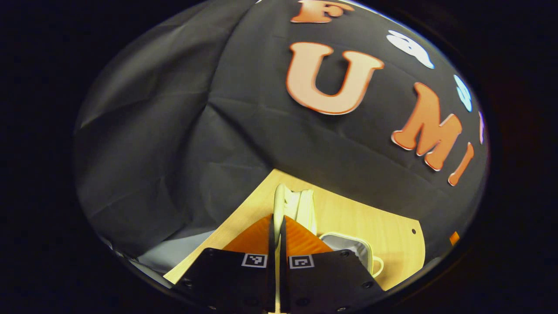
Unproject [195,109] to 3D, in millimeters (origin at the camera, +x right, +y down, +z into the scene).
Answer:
(-368, -252, 510)

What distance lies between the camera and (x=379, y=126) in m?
0.401

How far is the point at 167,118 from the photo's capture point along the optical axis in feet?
1.312

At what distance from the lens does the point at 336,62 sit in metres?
0.332

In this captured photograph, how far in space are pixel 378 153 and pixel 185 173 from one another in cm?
90.1

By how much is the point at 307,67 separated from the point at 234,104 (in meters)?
0.351

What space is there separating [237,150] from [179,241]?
0.972 metres

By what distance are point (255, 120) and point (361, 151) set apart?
1.516 ft

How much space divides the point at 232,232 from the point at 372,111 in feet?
2.094

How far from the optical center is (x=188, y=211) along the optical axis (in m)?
0.703

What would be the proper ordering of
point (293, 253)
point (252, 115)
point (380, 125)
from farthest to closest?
point (252, 115) > point (380, 125) > point (293, 253)

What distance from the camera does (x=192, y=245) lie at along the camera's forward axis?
0.731 meters

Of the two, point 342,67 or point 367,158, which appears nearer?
point 342,67

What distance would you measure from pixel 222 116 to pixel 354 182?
709 millimetres

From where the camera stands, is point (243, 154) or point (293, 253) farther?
point (243, 154)

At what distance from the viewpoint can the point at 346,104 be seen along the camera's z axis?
0.388m

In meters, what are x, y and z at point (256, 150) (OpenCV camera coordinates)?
(-0.105, -0.050, 0.669)

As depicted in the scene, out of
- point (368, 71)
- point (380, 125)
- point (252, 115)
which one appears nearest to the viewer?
point (368, 71)

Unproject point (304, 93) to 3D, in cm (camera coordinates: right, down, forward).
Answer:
(9.2, -26.0, 43.2)

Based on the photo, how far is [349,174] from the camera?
22.35 inches

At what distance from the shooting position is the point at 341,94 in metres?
0.377

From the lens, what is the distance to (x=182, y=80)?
0.369m

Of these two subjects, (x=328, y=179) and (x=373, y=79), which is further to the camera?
(x=328, y=179)
